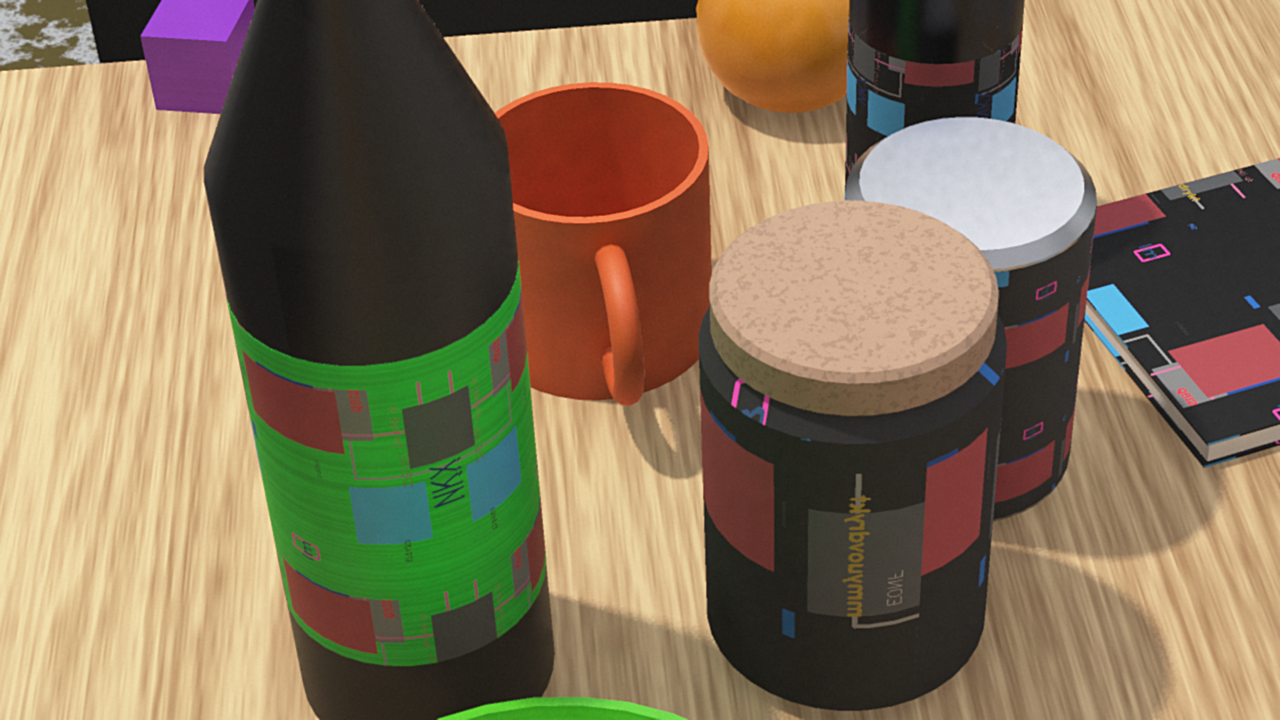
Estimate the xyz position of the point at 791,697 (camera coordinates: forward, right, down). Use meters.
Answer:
(0.684, 0.044, 0.098)

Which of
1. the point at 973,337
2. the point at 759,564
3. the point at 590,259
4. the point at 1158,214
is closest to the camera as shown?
the point at 973,337

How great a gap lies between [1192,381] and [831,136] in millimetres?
194

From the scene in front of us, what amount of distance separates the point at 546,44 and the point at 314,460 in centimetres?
39.0

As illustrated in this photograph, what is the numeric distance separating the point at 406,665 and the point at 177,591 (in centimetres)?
11.4

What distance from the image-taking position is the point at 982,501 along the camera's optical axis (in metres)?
0.65

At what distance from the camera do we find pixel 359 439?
23.64 inches

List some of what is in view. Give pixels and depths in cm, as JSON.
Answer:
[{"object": "cube", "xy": [194, 52], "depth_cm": 91.8}]

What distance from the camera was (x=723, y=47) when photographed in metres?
0.89

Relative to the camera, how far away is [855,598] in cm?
65.1

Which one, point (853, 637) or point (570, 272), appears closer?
point (853, 637)

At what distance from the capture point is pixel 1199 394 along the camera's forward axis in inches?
30.38

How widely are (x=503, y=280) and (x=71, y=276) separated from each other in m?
0.31

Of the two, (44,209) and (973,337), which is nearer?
(973,337)

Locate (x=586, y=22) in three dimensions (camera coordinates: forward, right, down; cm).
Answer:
(132.6, -3.0, -18.9)

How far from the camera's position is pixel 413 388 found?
59.2cm

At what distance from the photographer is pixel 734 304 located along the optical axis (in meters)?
0.63

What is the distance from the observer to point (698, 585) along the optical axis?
73.0 cm
